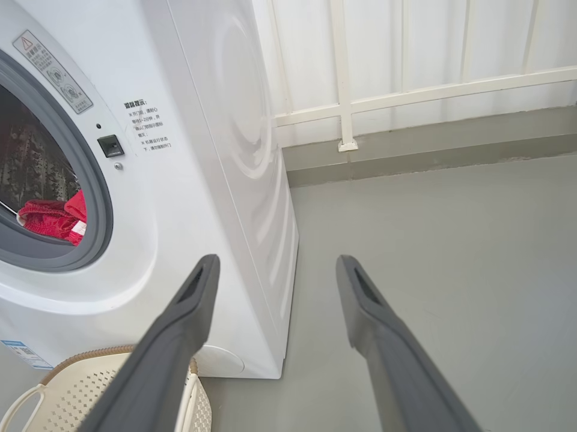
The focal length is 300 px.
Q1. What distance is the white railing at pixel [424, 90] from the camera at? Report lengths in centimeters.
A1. 103.5cm

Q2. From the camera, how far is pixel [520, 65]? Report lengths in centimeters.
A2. 97.2cm

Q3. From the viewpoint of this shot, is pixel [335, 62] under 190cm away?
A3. yes

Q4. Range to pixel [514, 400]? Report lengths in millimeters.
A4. 435mm

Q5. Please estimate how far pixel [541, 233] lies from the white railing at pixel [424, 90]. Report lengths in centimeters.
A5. 59.4cm

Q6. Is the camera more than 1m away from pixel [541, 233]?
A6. no

